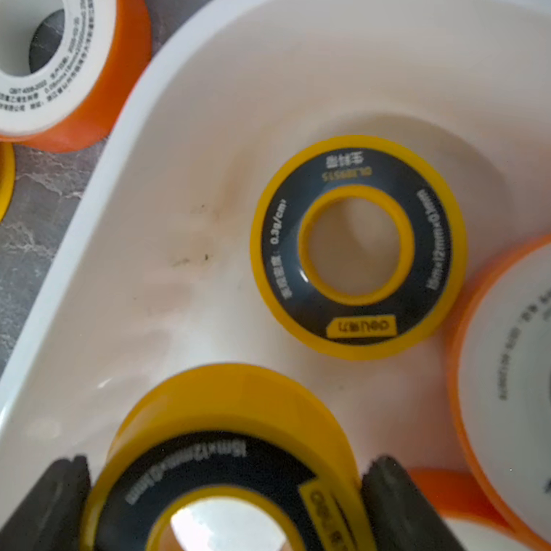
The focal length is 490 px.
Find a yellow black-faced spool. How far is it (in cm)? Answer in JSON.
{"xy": [229, 433], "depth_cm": 8.2}
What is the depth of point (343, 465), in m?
0.09
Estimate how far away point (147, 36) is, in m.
0.17
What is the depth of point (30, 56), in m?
0.18
